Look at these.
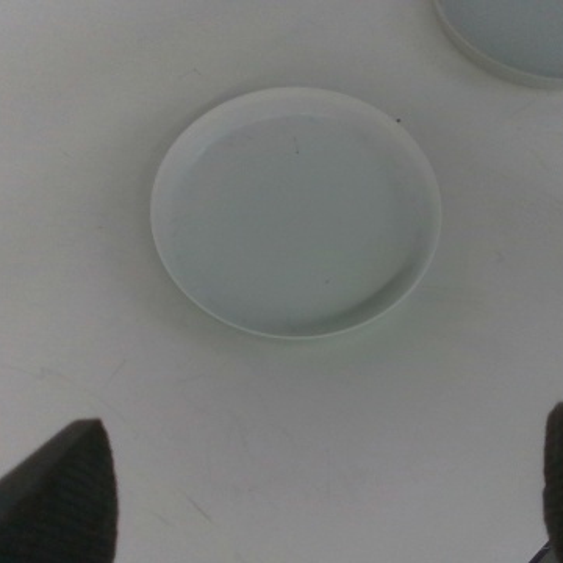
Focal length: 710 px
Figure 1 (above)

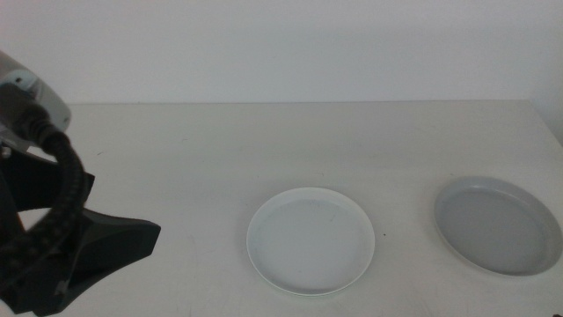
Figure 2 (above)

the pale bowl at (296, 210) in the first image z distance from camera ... 18.6 in
